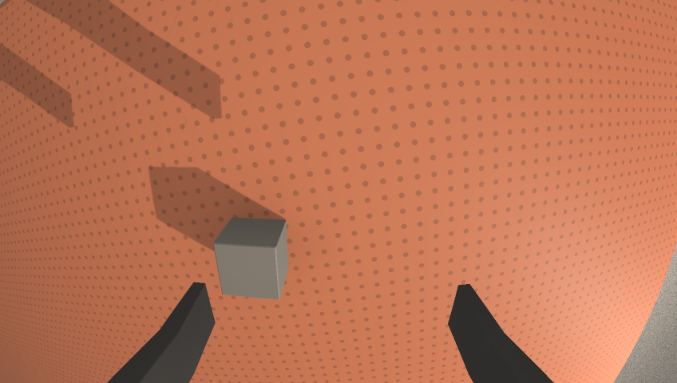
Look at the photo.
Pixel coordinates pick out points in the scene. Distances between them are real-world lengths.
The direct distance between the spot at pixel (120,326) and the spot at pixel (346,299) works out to 196 mm.
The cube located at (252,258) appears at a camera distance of 145 mm.
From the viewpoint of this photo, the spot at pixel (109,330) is 211 mm away.
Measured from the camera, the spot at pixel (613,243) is 180 mm away.
